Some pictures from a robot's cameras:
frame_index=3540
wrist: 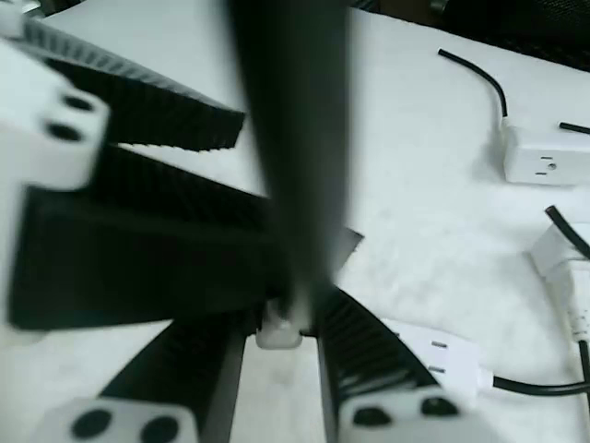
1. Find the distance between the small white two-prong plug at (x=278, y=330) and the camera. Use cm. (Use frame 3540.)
Approx. 12.8 centimetres
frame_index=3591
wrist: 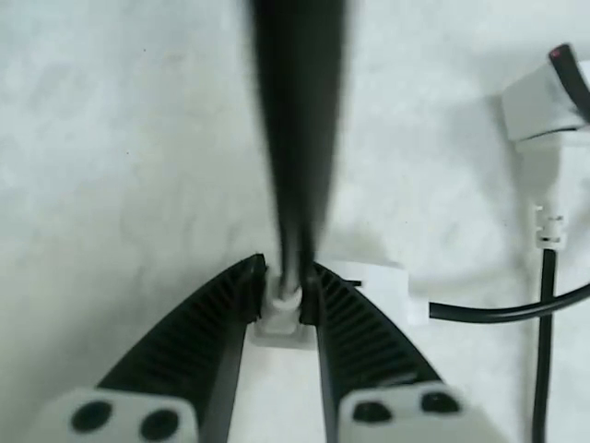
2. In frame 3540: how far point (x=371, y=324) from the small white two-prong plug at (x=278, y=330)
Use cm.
Approx. 3.5 centimetres
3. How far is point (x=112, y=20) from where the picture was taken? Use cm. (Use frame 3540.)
Approx. 54.9 centimetres
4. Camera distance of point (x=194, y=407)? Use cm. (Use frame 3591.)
Approx. 7.7 centimetres
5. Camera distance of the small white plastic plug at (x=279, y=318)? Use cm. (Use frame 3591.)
Approx. 13.0 centimetres
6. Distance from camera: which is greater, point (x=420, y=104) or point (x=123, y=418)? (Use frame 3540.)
Point (x=420, y=104)
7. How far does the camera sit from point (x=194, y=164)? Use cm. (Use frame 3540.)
Approx. 34.3 centimetres
